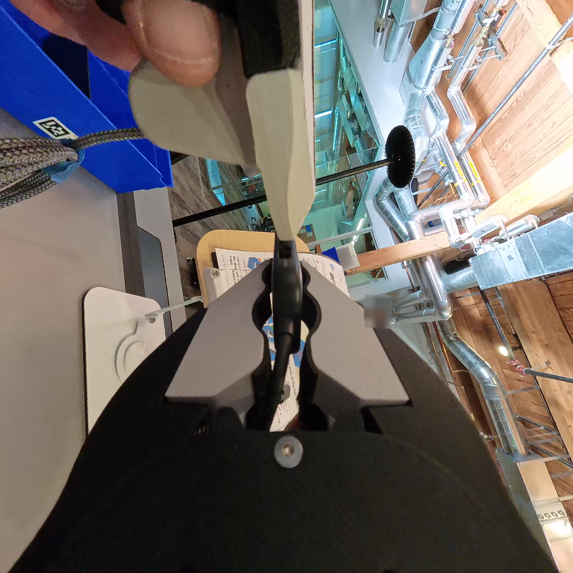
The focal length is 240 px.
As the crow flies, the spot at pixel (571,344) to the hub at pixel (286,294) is 365 cm.
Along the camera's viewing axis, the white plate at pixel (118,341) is 36 cm out.
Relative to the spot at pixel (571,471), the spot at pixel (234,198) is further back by 210 cm.
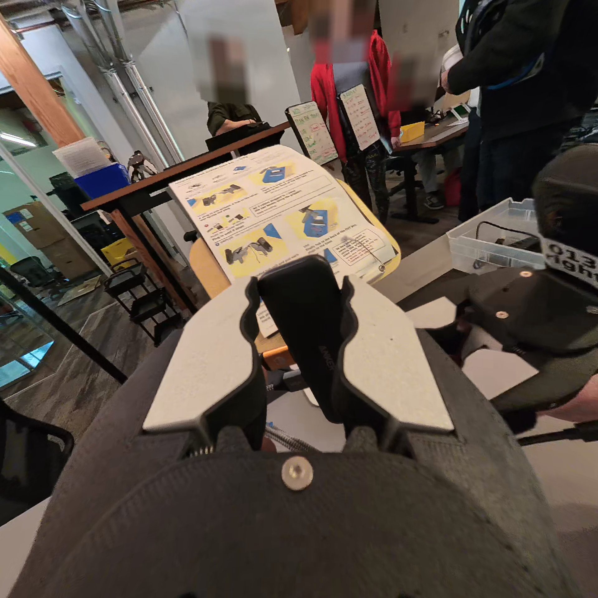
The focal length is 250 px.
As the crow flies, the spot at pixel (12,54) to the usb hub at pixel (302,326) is 283 cm.
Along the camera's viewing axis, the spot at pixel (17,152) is 352 cm out.
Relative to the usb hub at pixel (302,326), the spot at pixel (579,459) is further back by 16 cm.
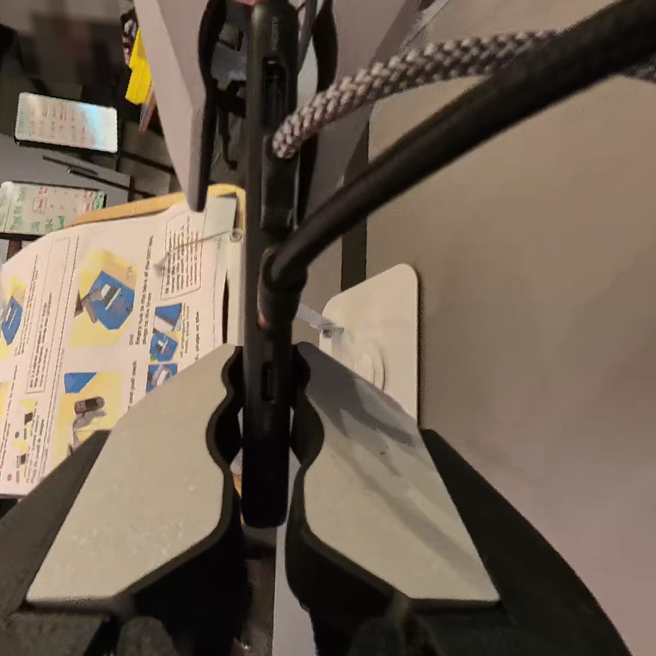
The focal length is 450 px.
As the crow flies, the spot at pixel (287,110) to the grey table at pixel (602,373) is 29 cm.
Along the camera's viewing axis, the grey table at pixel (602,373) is 31 cm out.
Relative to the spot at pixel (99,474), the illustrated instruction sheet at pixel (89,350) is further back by 34 cm.
